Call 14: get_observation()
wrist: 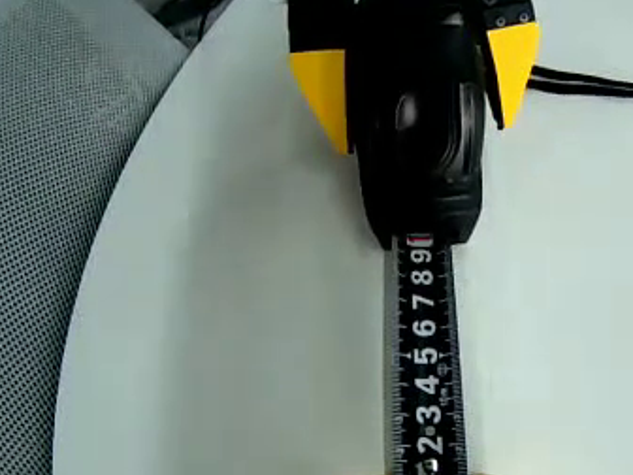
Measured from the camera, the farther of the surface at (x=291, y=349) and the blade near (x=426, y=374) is the surface at (x=291, y=349).
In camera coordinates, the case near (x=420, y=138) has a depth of 4.6 inches.
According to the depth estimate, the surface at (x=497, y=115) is 5.7 inches from the camera.
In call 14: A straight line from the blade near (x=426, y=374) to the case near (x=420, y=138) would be 2.9 inches long.
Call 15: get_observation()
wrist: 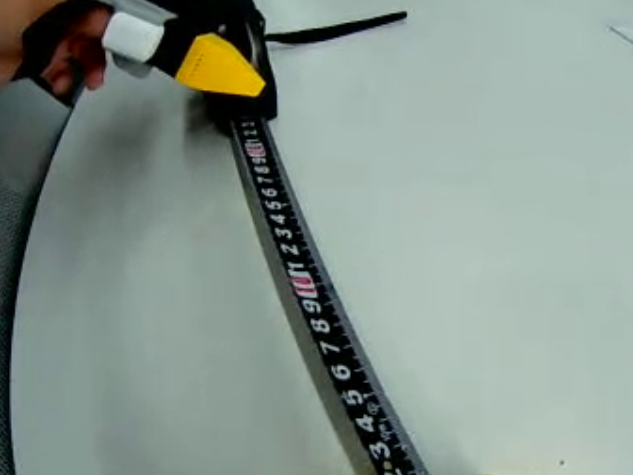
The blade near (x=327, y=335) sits 5.7 inches from the camera.
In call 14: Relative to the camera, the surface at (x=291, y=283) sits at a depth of 6.5 inches.
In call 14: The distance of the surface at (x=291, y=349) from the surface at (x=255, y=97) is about 6.6 inches.
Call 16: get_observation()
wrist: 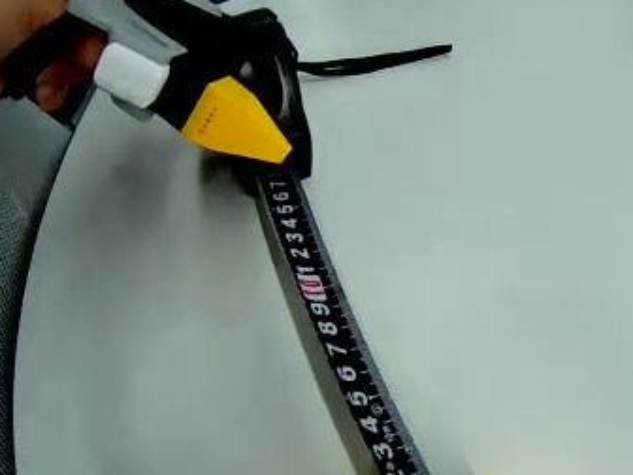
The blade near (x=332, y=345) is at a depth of 5.6 inches.
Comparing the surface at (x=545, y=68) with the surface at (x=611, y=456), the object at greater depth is the surface at (x=545, y=68).
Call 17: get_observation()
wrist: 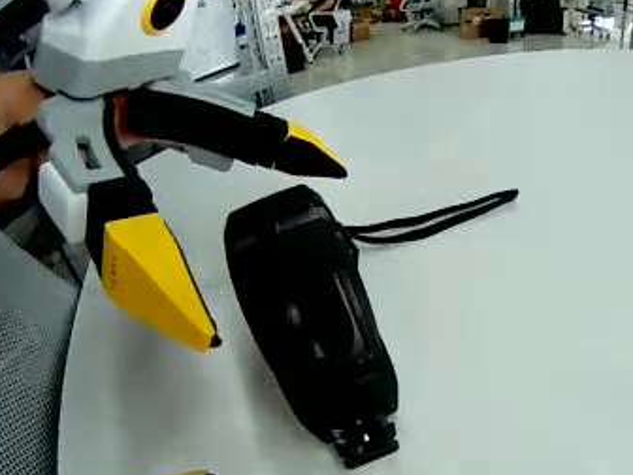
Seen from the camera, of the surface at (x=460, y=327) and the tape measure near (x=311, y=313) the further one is the surface at (x=460, y=327).
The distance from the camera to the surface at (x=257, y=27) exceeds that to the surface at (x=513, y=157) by 23.9 inches.
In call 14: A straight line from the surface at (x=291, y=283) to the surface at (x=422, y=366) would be 2.6 inches long.
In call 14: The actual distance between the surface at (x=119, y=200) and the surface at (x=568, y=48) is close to 12.1 inches.
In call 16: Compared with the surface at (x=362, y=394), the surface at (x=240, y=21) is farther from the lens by 2.1 inches.
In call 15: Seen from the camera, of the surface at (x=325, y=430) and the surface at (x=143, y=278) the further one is the surface at (x=143, y=278).
